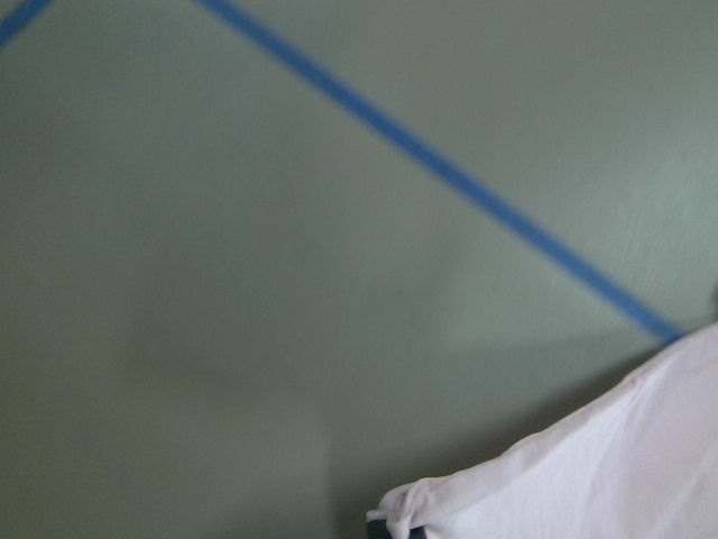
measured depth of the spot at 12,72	222 millimeters
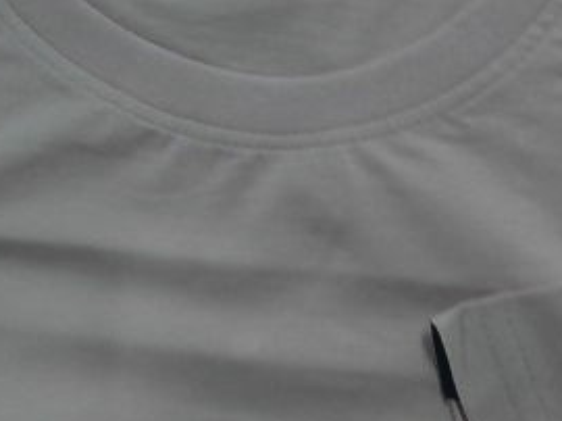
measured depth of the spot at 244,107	258 millimeters
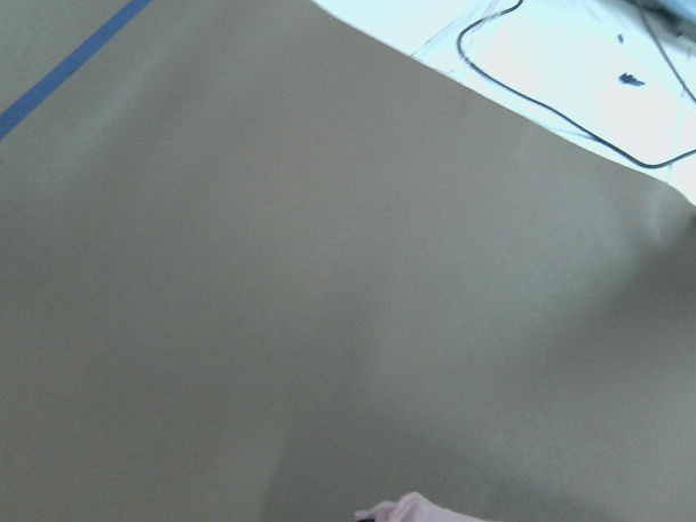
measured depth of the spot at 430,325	262 millimeters
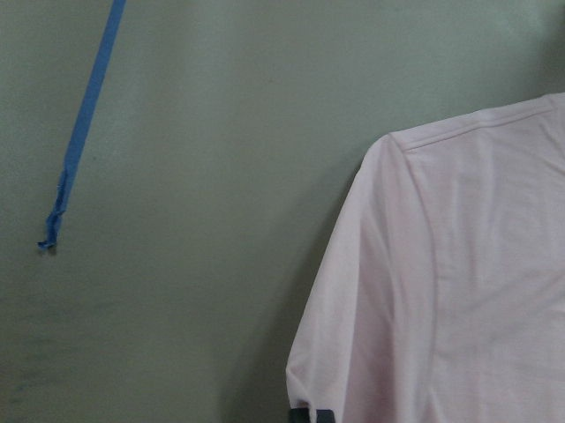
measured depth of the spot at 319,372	174 millimeters
